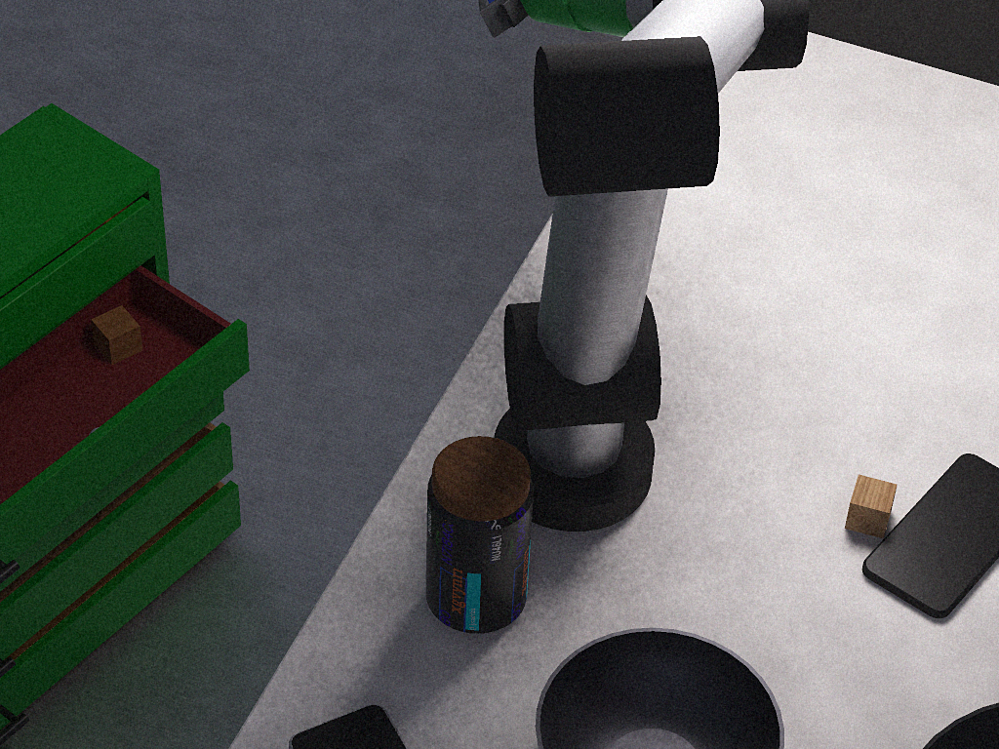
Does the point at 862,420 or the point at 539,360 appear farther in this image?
the point at 862,420

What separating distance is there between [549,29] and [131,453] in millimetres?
1221

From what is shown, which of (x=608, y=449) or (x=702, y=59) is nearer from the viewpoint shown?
(x=702, y=59)

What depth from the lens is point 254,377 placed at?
9.924ft

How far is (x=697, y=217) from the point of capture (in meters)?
2.03

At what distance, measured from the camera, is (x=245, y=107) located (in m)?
3.37

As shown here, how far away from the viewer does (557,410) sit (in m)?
1.72

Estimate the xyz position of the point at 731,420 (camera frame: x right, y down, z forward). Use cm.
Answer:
(17.6, 3.5, 188.1)

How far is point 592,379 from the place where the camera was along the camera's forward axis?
1.71 meters

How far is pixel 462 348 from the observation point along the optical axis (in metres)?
3.07

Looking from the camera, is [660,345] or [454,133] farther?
[454,133]

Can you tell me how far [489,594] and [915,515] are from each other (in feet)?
1.10

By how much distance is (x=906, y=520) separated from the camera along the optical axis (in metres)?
1.81

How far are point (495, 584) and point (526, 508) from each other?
0.215 feet

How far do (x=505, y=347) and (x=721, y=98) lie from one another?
0.46 metres

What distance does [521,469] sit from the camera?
165.8 cm

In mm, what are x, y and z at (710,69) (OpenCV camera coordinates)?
(125, -180, 1463)

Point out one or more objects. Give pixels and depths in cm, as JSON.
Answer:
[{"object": "jar", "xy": [478, 534], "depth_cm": 164.9}, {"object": "block", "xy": [870, 506], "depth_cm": 178.9}]
